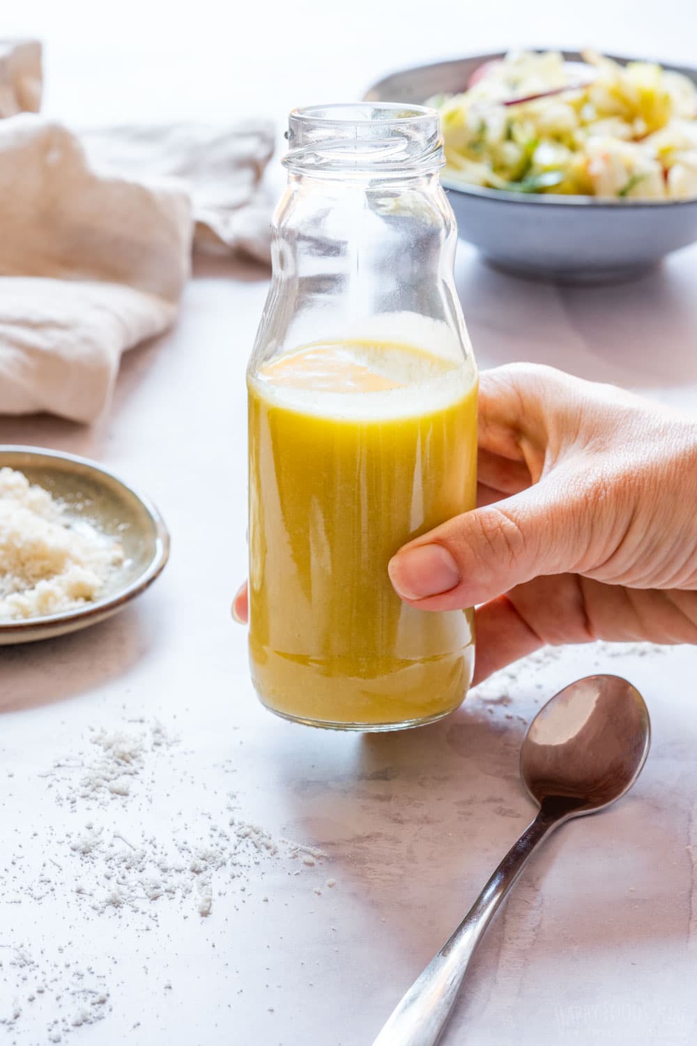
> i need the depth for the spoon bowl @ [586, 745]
The camera is 45.7 centimetres from the spoon bowl @ [586, 745].
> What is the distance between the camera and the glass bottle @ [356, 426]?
Around 41.4 centimetres.
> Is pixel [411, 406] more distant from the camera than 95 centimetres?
no
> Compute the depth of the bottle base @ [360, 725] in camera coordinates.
Its depth is about 44.0 centimetres.
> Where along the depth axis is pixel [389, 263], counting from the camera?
Somewhere near 42.5 centimetres.
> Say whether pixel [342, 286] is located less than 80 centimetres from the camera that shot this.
yes
